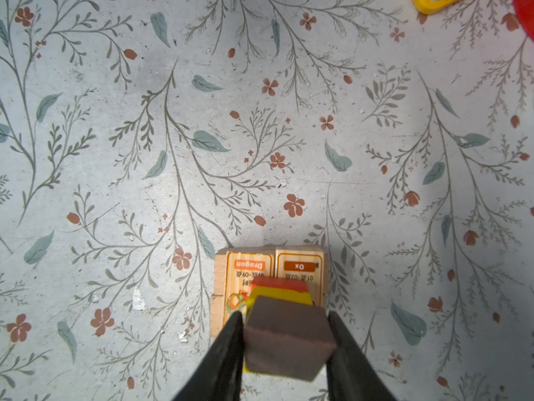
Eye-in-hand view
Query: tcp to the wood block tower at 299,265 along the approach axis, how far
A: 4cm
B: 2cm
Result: A
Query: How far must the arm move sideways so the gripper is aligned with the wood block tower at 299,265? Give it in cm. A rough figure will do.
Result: 1cm to the right.
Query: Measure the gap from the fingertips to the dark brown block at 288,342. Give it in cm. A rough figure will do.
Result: 2cm.
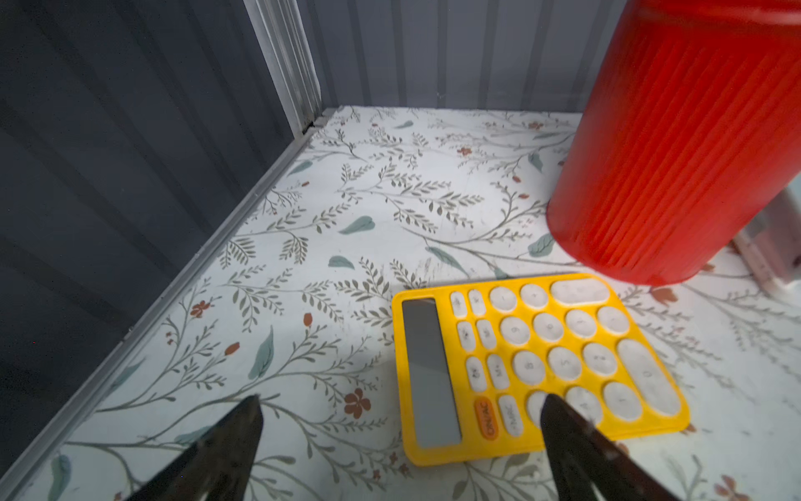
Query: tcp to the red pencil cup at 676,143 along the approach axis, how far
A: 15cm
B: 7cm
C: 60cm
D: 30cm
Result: B
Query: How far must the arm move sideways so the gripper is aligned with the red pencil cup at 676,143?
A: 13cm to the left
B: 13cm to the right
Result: B
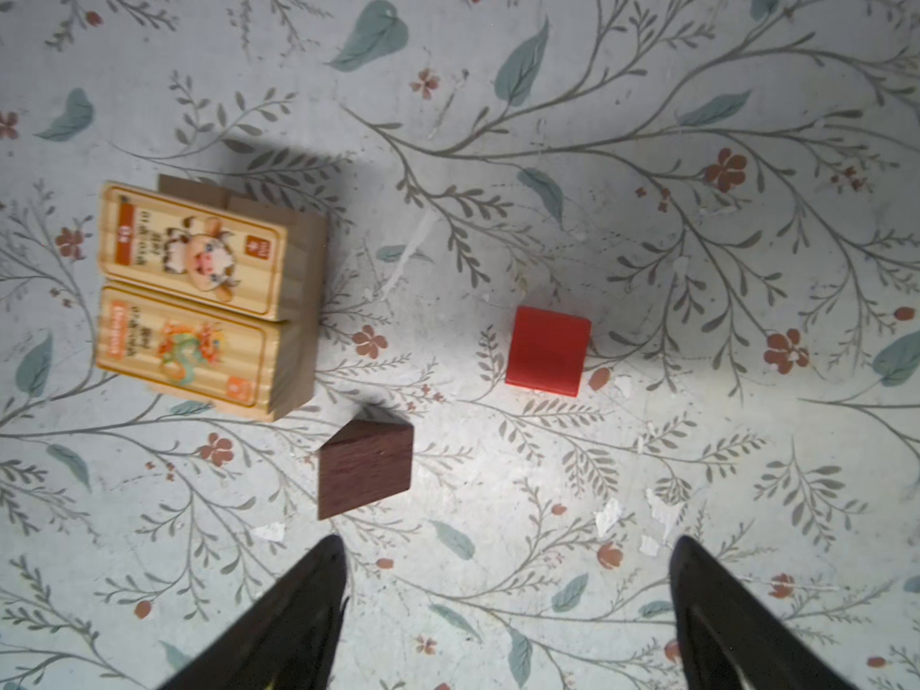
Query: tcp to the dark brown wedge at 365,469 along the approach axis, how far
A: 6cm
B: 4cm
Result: A
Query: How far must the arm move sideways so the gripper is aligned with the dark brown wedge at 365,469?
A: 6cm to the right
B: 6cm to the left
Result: B
